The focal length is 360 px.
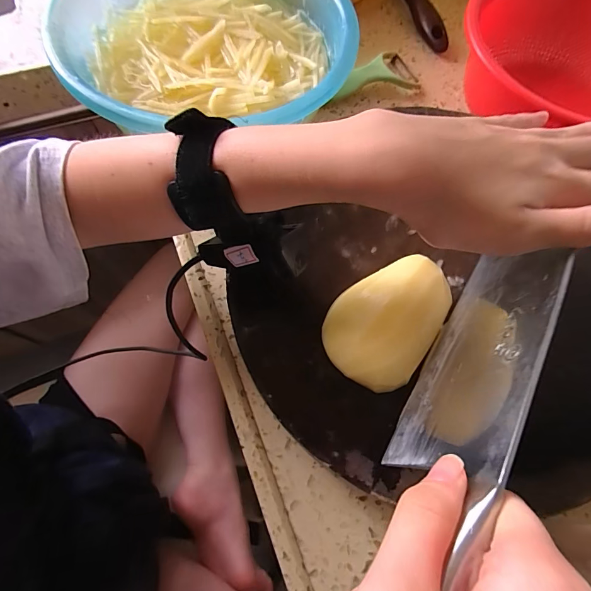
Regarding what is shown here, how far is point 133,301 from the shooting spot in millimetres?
562

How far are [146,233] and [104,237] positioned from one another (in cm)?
3.1

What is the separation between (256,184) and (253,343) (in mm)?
118

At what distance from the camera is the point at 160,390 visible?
1.772ft

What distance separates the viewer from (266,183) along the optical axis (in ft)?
0.57

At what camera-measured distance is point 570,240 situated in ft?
0.53

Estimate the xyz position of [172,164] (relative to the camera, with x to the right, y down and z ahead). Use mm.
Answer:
(-63, -68, 188)

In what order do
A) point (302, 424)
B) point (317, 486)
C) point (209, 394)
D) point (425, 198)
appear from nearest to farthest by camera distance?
point (425, 198), point (302, 424), point (317, 486), point (209, 394)

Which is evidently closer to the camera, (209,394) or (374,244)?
(374,244)

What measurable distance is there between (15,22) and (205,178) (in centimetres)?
103.1

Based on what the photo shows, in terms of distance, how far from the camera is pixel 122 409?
52.1 cm

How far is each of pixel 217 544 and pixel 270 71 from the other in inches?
23.38

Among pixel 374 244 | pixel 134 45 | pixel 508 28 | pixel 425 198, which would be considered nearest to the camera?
pixel 425 198

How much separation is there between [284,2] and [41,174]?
31.2cm

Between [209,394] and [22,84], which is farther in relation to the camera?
[209,394]

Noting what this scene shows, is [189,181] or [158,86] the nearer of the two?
[189,181]

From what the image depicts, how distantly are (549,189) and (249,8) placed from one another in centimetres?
34.2

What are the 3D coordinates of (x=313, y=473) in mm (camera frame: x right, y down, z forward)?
(13, 129, 265)

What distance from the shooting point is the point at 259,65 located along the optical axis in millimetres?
326

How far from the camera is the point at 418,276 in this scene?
0.24 metres

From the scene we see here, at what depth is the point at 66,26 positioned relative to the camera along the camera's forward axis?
0.29 m

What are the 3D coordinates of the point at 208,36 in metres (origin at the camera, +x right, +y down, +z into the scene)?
(-0.081, -0.241, 0.340)

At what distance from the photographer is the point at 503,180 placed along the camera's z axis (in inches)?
6.27
